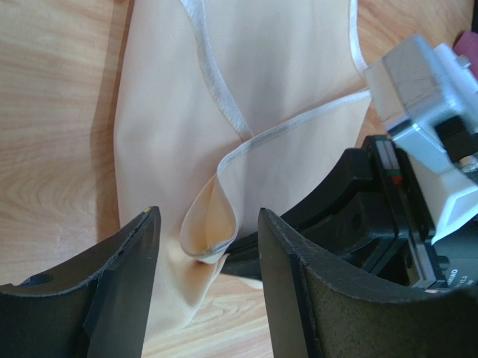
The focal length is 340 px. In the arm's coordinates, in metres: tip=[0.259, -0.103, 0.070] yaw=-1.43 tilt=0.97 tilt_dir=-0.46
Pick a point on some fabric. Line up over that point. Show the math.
Fabric: pixel (241, 105)
Going straight down, the gripper lands at: (141, 195)
Gap right in the picture ≈ 0.081 m
Gap up in the picture ≈ 0.055 m
Picture right, in the arm's axes = (cos(yaw), sin(yaw)) = (cos(-1.43), sin(-1.43)) = (0.140, -0.990)
Picture up, in the arm's axes = (-sin(yaw), cos(yaw)) = (0.990, 0.140)
Move = gap right × picture right + gap up × picture up = 0.081 × (0.140, -0.990) + 0.055 × (0.990, 0.140) = (0.066, -0.072) m
Goal = tip + move = (0.259, -0.103) + (0.066, -0.072) = (0.325, -0.175) m
Distance to move = √(0.066² + (-0.072)²) = 0.098 m
Already lined up (within 0.02 m)? 0.098 ≥ 0.02, so no
